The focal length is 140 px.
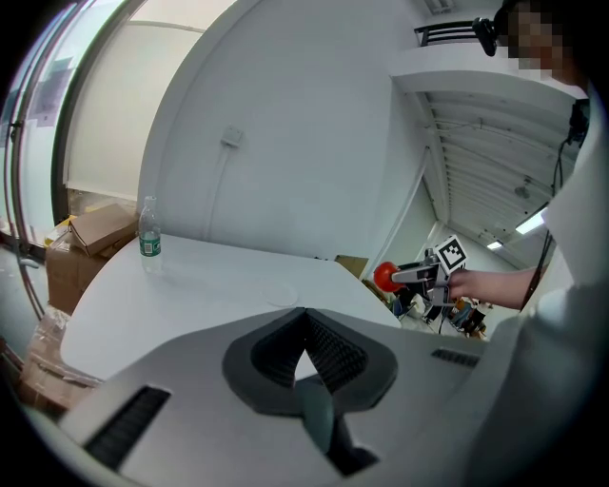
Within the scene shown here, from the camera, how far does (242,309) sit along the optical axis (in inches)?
14.18

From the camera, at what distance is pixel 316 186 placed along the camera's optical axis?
0.83 metres

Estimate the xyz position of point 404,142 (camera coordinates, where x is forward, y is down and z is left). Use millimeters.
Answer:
(1055, -969, -969)

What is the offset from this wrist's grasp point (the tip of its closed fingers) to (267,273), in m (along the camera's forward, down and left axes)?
(0.449, 0.072, 0.155)

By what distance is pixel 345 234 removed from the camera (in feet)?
3.81

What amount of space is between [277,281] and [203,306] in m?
0.28

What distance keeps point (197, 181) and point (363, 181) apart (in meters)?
1.05

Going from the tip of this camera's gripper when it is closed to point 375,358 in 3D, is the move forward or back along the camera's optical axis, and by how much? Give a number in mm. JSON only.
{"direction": "back", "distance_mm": 60}

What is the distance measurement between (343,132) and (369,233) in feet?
3.12

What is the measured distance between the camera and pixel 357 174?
93.9 cm

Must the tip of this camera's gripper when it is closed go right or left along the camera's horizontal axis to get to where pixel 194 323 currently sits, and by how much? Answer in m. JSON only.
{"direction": "left", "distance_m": 0.263}

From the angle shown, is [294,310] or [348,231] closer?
[294,310]

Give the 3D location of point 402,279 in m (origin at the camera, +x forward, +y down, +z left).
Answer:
(0.293, 0.087, -0.227)

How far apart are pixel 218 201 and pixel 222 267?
0.33m

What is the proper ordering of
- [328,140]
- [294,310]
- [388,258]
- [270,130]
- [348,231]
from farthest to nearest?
1. [388,258]
2. [348,231]
3. [328,140]
4. [270,130]
5. [294,310]

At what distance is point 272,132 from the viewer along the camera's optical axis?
56.9cm

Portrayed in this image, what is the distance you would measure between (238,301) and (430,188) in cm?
347.9

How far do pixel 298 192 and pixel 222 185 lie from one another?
0.40 m

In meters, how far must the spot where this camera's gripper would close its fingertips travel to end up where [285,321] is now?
0.03

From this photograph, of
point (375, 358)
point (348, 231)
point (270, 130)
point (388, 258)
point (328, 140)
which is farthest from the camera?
point (388, 258)

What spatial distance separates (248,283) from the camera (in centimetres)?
46.2

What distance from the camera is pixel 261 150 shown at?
0.59 metres

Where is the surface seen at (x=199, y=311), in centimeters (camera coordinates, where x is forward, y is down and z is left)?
(29.2, 17.4, 26.3)

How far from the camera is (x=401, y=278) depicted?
0.966 feet

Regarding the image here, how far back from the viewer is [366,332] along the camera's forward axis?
0.07 m

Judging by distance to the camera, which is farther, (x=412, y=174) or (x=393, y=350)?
(x=412, y=174)

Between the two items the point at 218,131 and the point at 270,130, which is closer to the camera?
the point at 218,131
